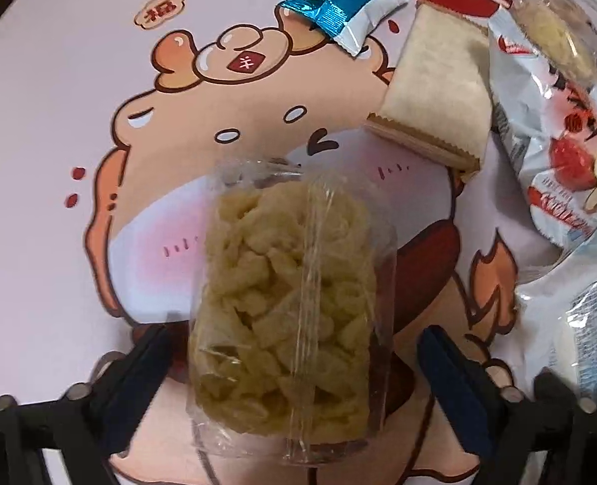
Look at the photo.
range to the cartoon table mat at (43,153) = 4.8in
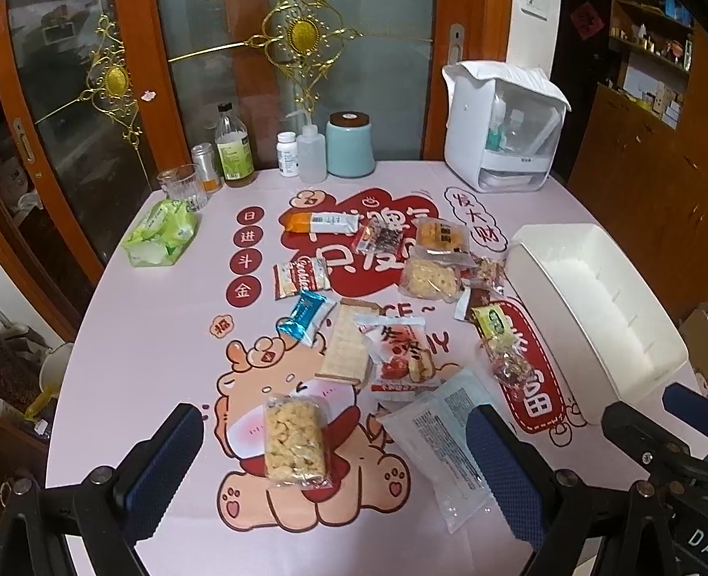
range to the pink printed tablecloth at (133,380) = 13.9in
